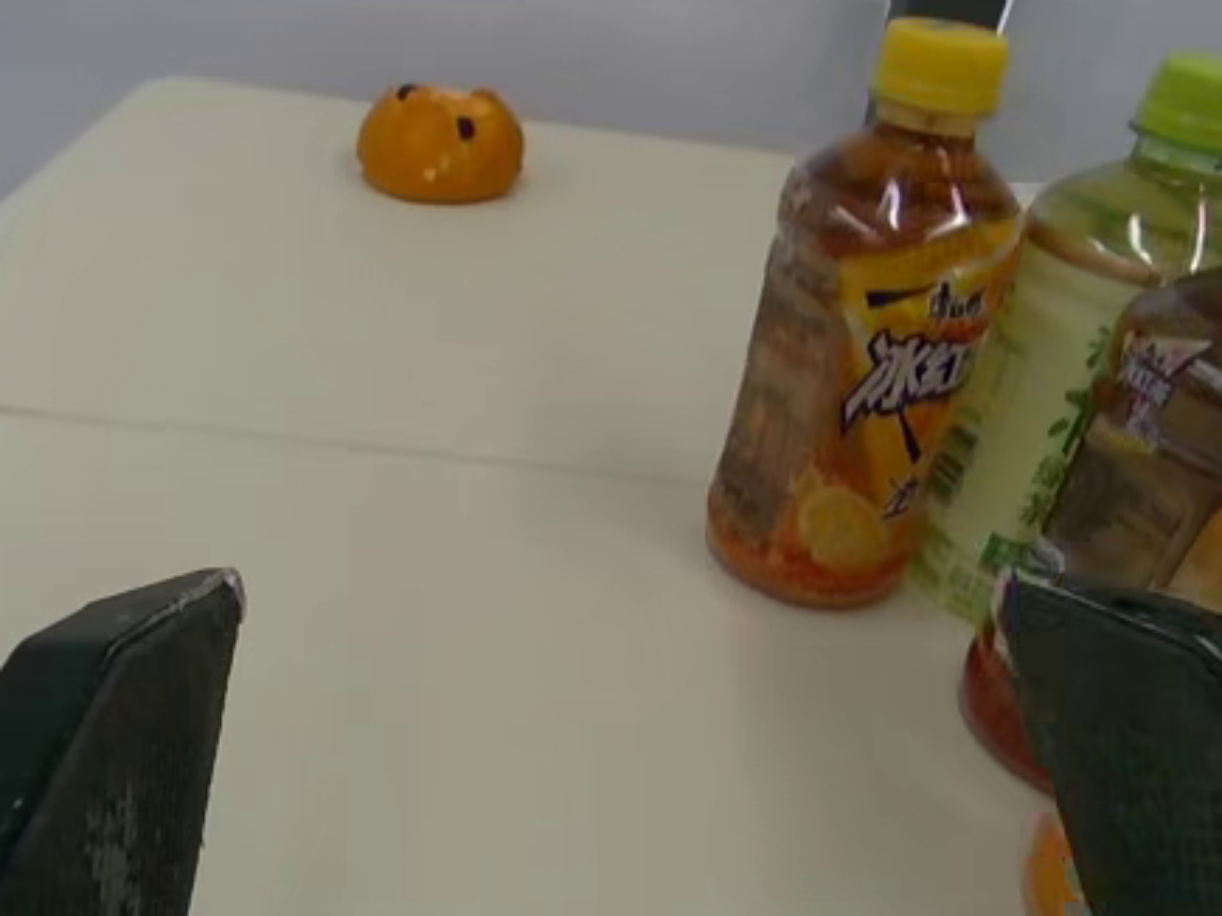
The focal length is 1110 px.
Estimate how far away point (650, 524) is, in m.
0.366
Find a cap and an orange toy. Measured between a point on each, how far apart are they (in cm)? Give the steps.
Cap: pixel (939, 63), depth ≈ 26.5 cm
Orange toy: pixel (434, 144), depth ≈ 59.6 cm
Offset across the image ≈ 17.5 cm
Depth offset = 59.6 - 26.5 = 33.1 cm
Distance = √(offset across the image² + depth offset²) = √(17.5² + 33.1²) = 37.4 cm
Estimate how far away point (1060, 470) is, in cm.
29.0
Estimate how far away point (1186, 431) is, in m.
0.238
